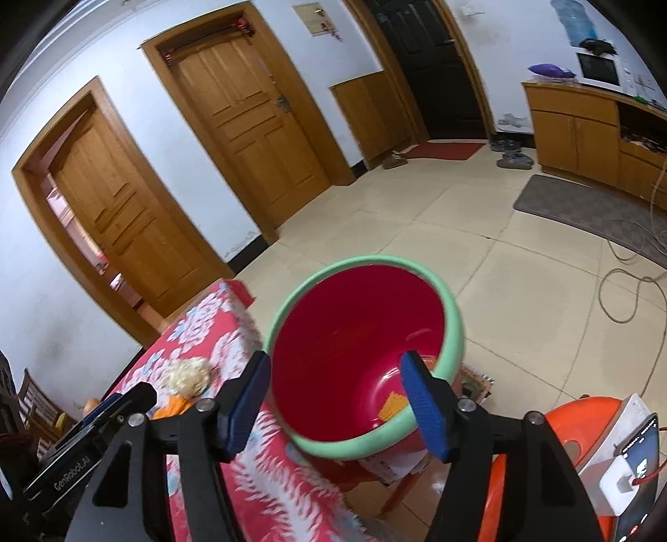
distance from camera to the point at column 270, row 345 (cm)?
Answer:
32.9 centimetres
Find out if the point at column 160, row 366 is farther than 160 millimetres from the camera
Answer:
yes
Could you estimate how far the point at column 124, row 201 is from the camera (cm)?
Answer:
139.5 centimetres
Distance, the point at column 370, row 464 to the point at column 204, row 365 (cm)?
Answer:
31.4 centimetres
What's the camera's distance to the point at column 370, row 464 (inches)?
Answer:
14.3 inches
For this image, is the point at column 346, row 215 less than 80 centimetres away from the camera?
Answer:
no
